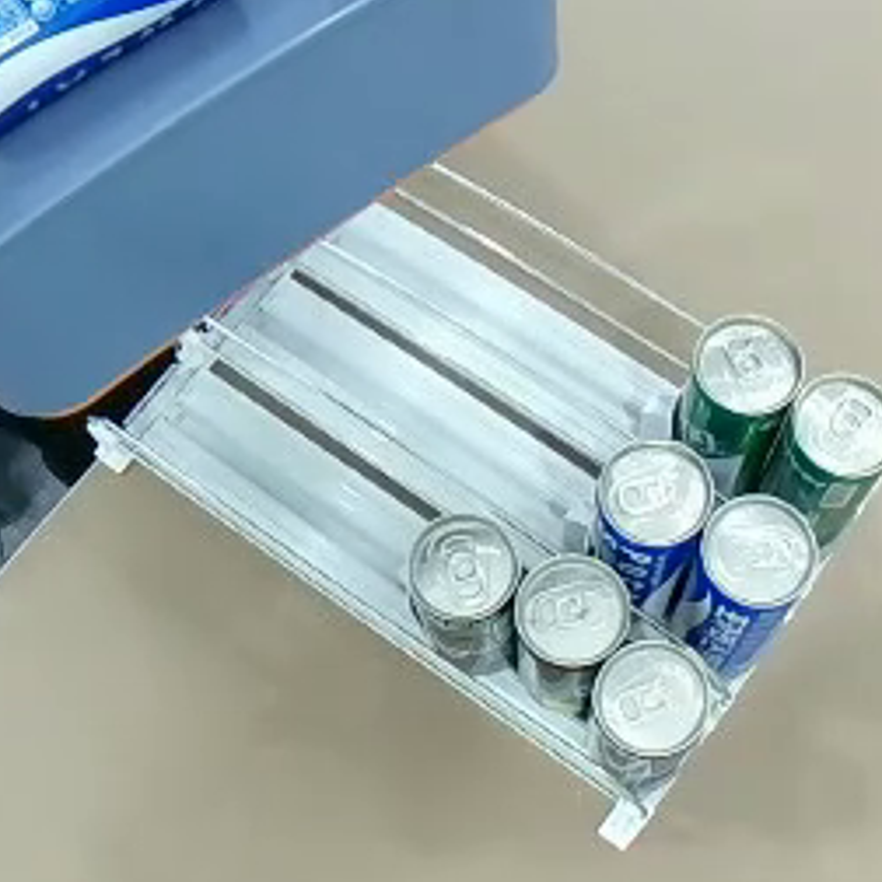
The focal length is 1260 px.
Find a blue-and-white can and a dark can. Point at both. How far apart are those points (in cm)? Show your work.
Blue-and-white can: at (754, 565), depth ≈ 53.1 cm
Dark can: at (845, 432), depth ≈ 54.3 cm
Gap in the image plane ≈ 7.9 cm
Depth gap = 54.3 - 53.1 = 1.2 cm
Distance = sqrt(gap in the image plane^2 + depth gap^2) = sqrt(7.9^2 + 1.2^2) = 8.0 cm
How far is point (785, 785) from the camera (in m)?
0.642
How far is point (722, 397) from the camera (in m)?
0.555
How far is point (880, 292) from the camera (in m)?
0.709
